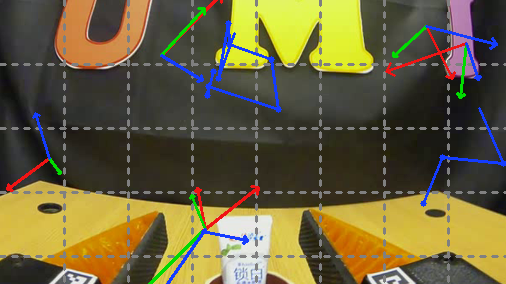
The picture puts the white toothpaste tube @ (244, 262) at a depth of 7.8in.
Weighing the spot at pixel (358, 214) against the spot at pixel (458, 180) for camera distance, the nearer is the spot at pixel (358, 214).
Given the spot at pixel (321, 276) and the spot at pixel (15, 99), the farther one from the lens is the spot at pixel (15, 99).
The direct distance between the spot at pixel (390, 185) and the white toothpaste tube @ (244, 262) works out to 20.6in.
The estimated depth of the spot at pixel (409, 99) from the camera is 21.4in.
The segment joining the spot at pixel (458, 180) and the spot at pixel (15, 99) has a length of 48.4in.
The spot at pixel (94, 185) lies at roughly 22.0in from the camera.
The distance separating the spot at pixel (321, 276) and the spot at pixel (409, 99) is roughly 22.6in.
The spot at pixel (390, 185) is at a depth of 23.4in.
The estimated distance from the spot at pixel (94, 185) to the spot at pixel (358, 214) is 23.5in.
